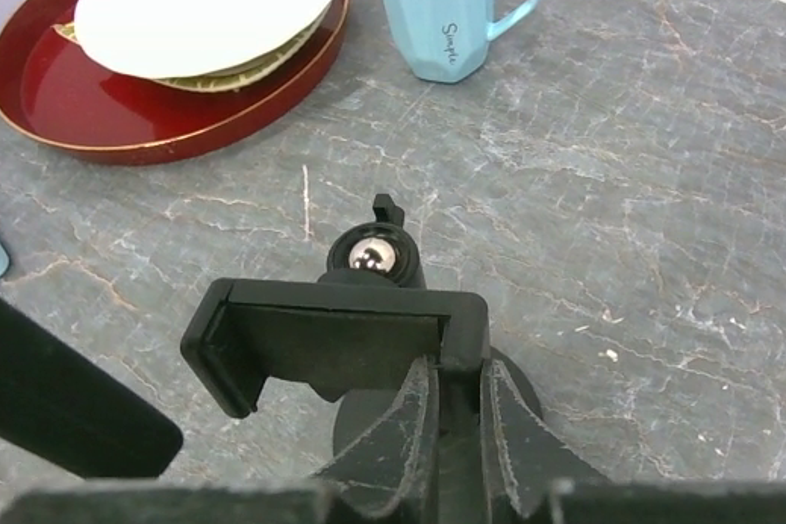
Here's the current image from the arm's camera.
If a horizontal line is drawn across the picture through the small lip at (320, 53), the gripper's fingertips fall below it.
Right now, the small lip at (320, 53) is 38.0 cm from the gripper tips.
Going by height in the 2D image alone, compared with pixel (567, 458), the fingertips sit higher.
